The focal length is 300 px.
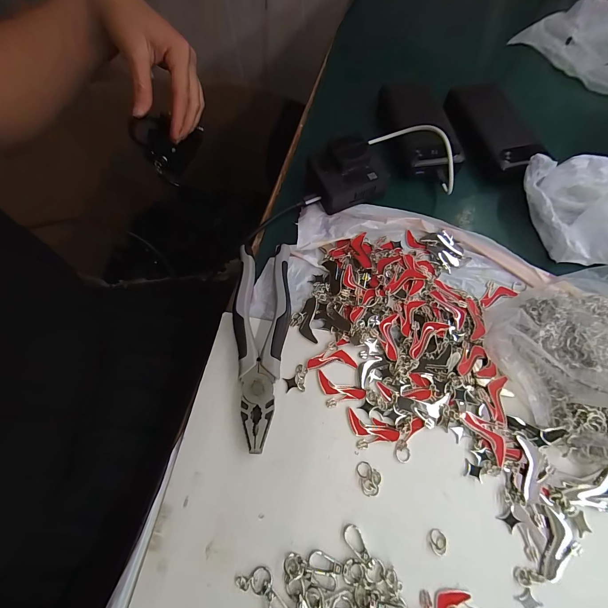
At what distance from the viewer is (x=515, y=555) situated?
22.5cm

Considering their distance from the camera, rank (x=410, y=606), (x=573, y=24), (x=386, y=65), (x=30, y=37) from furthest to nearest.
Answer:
(x=386, y=65) → (x=573, y=24) → (x=30, y=37) → (x=410, y=606)

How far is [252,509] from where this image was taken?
24.0cm

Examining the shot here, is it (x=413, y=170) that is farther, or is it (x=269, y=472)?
(x=413, y=170)

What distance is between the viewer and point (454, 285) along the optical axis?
317 millimetres

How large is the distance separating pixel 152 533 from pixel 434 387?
258 millimetres

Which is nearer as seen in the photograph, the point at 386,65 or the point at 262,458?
the point at 262,458

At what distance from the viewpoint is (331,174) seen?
0.34 metres

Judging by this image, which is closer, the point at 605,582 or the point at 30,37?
the point at 605,582

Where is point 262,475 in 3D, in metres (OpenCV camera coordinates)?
(-0.035, 0.143, 0.249)

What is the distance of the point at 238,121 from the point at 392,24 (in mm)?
427

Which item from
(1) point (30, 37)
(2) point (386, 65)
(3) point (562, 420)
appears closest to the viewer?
(3) point (562, 420)

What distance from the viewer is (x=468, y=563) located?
0.22 m

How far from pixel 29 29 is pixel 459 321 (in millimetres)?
517

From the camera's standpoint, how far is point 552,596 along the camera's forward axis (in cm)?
21.5

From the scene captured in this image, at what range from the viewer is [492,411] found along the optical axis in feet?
0.85

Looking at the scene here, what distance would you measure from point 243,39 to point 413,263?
0.89 m

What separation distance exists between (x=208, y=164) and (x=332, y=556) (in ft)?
3.17

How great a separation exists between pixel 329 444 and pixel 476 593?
14.2cm

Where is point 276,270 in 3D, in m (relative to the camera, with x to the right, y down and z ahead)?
(-0.028, -0.035, 0.312)

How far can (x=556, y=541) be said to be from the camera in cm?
22.6

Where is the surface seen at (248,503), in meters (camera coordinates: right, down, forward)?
(-0.045, 0.161, 0.242)

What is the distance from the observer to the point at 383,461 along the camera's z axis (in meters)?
0.25
